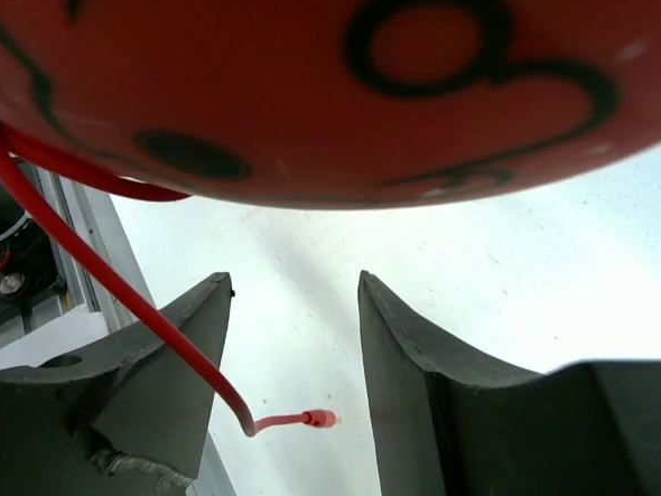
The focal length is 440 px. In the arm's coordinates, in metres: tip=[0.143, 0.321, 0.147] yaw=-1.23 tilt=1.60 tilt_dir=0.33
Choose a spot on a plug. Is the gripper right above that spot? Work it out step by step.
Plug: pixel (319, 419)
Spot straight below the gripper: (338, 415)
Error right in the image ≈ -0.010 m
Error up in the image ≈ -0.002 m
Image right, in the arm's axes = (cos(yaw), sin(yaw)) = (cos(-1.23), sin(-1.23)) = (0.334, -0.942)
Image up, in the arm's axes = (-sin(yaw), cos(yaw)) = (0.942, 0.334)
Move = error right × image right + error up × image up = -0.010 × (0.334, -0.942) + (-0.002) × (0.942, 0.334) = (-0.005, 0.009) m
Target = tip + move = (0.143, 0.321) + (-0.005, 0.009) = (0.138, 0.330) m
Length of the move = √((-0.005)² + 0.009²) = 0.010 m
Lined up (within 0.02 m)? 0.010 < 0.02, so yes
